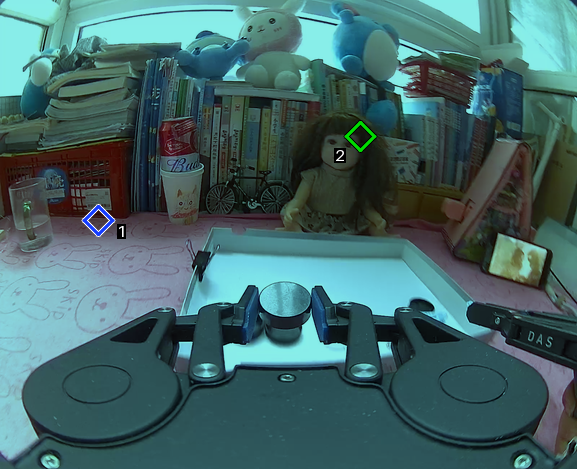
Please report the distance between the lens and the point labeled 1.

42.4 cm

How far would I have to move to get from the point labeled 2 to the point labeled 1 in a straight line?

50.1 cm

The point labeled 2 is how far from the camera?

42.0 cm

